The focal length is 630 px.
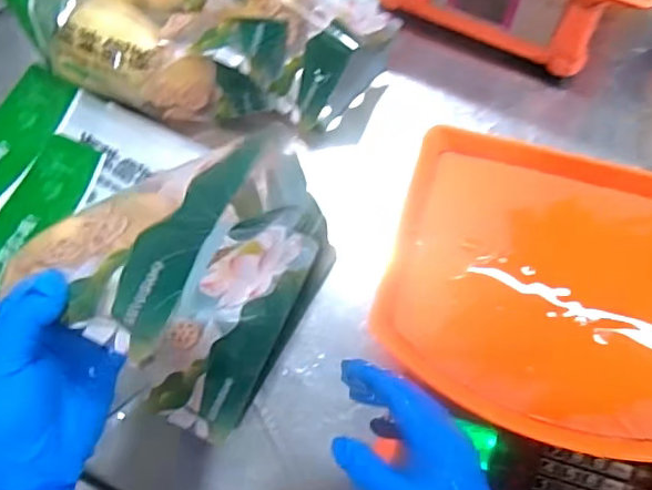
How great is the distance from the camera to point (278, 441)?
558 millimetres

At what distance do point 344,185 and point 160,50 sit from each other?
22.1 centimetres

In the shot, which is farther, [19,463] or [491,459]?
[491,459]

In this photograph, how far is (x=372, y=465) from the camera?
1.219ft

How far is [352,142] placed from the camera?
671 mm

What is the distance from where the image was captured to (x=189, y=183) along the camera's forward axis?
388 millimetres

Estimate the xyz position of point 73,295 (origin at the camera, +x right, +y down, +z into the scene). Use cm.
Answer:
(-13.9, 2.8, 34.6)

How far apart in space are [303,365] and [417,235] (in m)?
0.175

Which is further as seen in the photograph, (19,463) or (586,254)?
(586,254)

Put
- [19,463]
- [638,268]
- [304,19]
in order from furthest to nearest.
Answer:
[304,19] → [638,268] → [19,463]

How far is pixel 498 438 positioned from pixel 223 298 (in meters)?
0.264

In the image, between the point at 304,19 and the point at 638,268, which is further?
the point at 304,19

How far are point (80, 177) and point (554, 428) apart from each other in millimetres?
487

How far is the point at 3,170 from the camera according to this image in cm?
62.6

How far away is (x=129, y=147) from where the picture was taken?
640mm

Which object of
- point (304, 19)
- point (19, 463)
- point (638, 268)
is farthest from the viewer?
point (304, 19)

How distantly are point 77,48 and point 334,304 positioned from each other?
34.1 centimetres

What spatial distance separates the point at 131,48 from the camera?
1.900 ft

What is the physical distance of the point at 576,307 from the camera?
46.5 centimetres

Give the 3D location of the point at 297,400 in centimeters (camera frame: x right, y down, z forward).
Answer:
(-2.6, 14.3, 56.8)

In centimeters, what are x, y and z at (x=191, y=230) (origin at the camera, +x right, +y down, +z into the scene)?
(-7.4, -0.8, 34.3)

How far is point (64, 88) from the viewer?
25.78 inches

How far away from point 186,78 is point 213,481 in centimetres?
38.7
